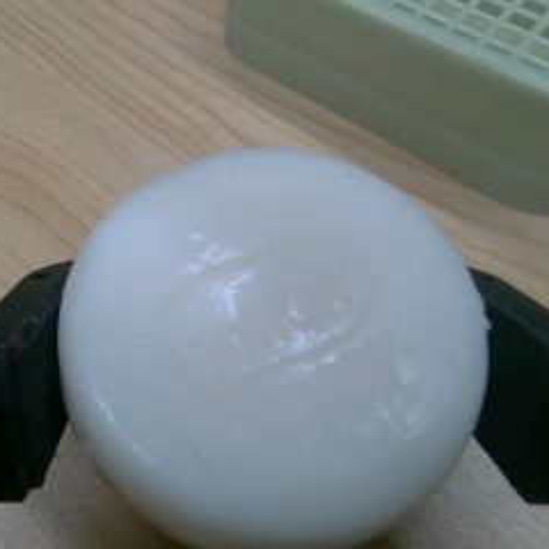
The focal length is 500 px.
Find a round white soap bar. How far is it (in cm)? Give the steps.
Location: (273, 325)
Edges: (60, 348), (486, 348)
Span in the image = 486 - 60 = 426 px
Physical span ~ 6.0 cm
Depth = focal length * physical span / span in the image = 500 * 6.0 / 426 = 7.0 cm
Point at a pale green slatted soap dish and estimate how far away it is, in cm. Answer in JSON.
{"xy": [522, 90], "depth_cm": 10.9}
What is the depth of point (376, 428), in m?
0.06
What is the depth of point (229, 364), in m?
0.07
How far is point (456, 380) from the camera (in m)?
0.07
